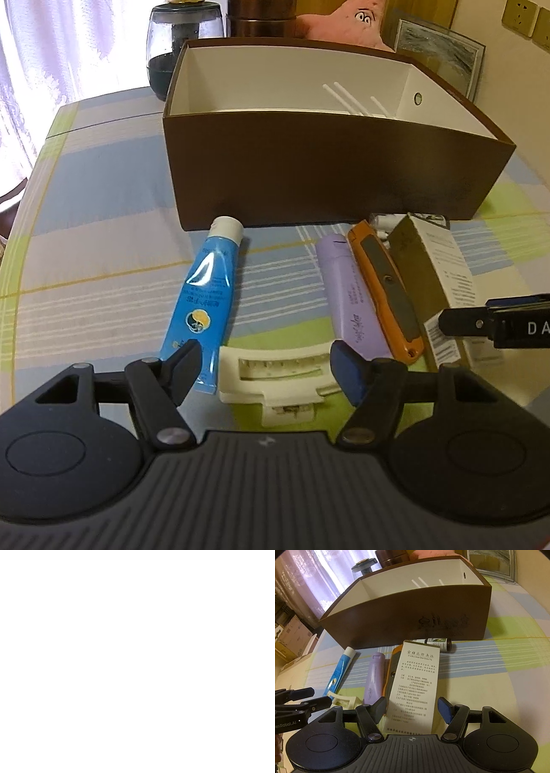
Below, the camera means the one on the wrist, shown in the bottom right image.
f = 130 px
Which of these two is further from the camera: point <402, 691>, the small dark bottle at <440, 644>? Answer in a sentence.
Depth comparison of point <402, 691> and the small dark bottle at <440, 644>: the farther is the small dark bottle at <440, 644>.

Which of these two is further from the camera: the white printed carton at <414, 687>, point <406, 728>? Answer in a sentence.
Depth comparison of the white printed carton at <414, 687> and point <406, 728>: the farther is the white printed carton at <414, 687>.

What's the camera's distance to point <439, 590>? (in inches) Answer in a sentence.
The z-distance from the camera to point <439, 590> is 6.0 inches.

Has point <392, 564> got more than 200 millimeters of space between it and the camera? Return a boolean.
True

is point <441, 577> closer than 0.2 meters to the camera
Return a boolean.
False

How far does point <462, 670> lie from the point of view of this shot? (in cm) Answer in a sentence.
Point <462, 670> sits 20.8 centimeters from the camera.

